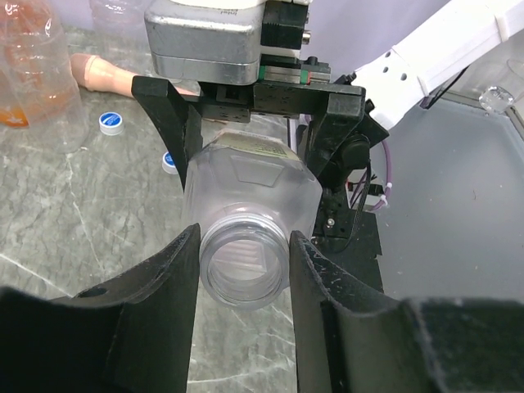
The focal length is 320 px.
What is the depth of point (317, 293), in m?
0.08
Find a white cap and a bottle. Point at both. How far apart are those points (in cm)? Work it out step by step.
White cap: pixel (111, 122), depth ≈ 43.1 cm
Bottle: pixel (251, 194), depth ≈ 15.8 cm
Difference across the image ≈ 22.2 cm
Depth difference = 43.1 − 15.8 = 27.3 cm
Total distance = √(difference across the image² + depth difference²) = √(22.2² + 27.3²) = 35.2 cm
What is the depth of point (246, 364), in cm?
32.0
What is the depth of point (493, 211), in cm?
53.7
